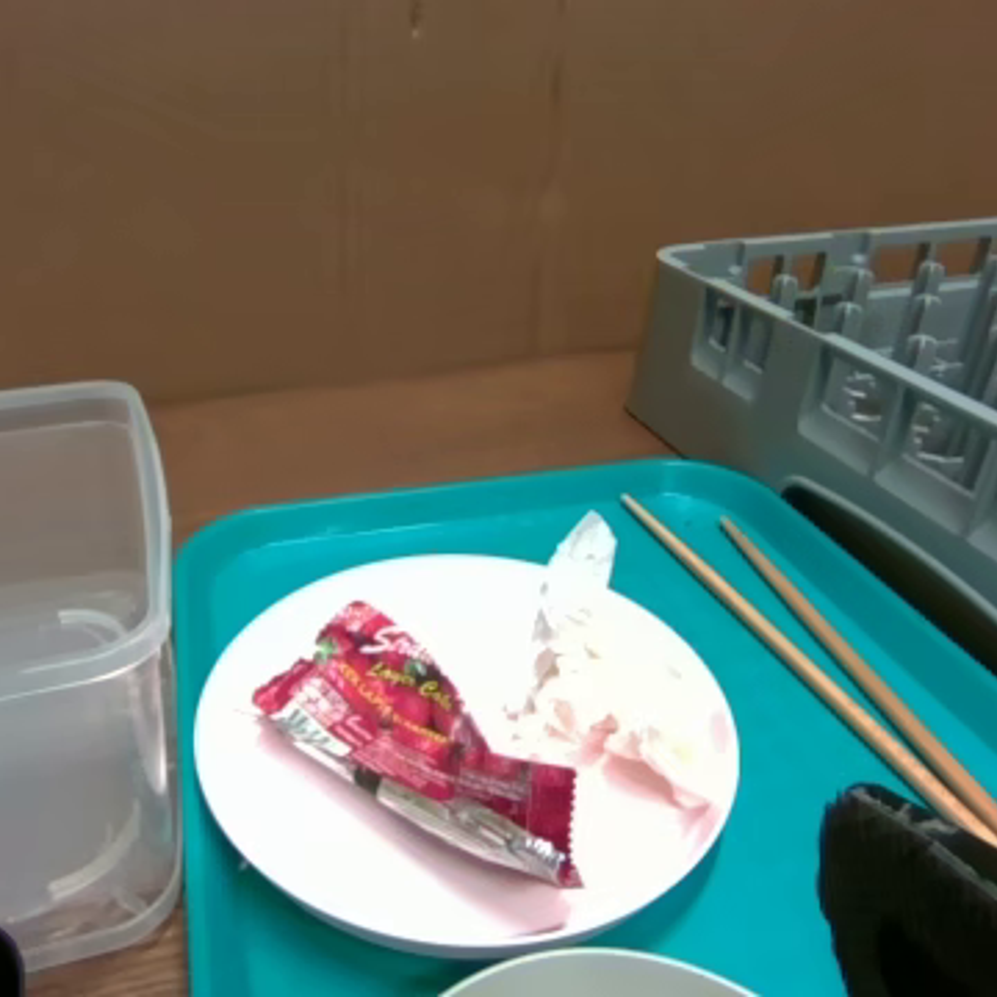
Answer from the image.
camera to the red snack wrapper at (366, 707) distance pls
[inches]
12.7 in
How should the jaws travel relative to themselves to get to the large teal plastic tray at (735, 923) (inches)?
4.0 in right / 6.2 in down / 4.4 in forward
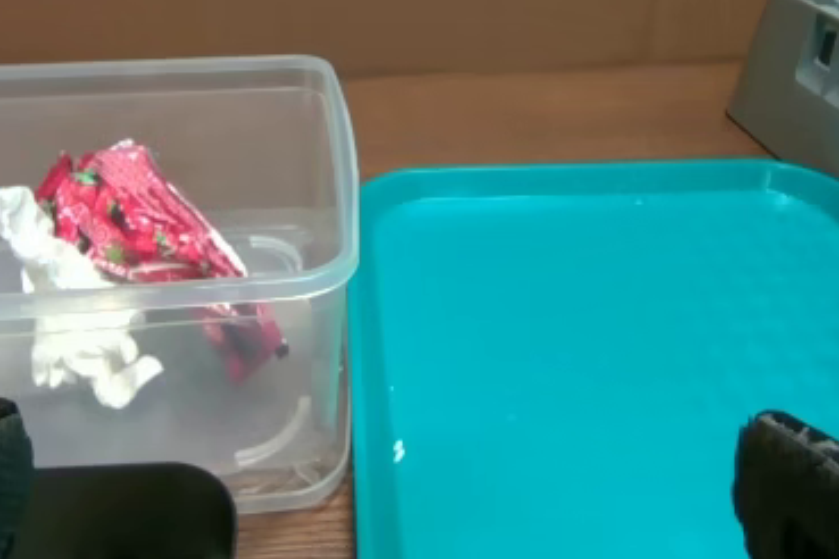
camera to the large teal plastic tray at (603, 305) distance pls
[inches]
14.3 in
